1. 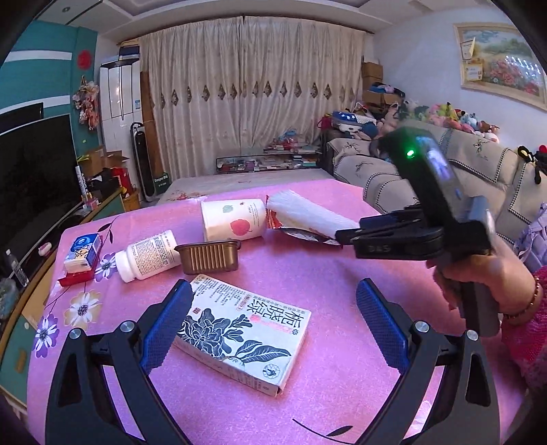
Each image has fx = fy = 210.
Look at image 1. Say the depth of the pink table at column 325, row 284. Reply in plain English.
Estimated at 229 millimeters.
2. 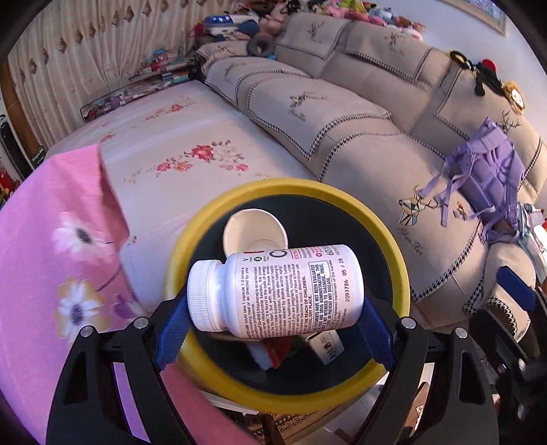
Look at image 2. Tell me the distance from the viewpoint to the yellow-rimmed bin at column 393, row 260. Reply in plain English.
About 193 millimeters from the camera.
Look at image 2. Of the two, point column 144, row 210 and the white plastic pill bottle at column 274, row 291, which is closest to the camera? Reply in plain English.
The white plastic pill bottle at column 274, row 291, I think.
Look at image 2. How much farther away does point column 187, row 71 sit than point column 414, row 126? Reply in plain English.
Around 771 millimeters deeper.
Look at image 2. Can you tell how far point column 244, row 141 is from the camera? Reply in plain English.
1054 millimeters.
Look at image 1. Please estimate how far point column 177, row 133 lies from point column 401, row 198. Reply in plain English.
Roughly 2594 millimeters.
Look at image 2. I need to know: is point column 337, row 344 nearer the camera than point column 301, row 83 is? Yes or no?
Yes
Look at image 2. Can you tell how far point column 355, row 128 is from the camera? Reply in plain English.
About 716 millimeters.
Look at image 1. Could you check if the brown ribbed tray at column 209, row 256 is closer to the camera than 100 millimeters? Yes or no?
No
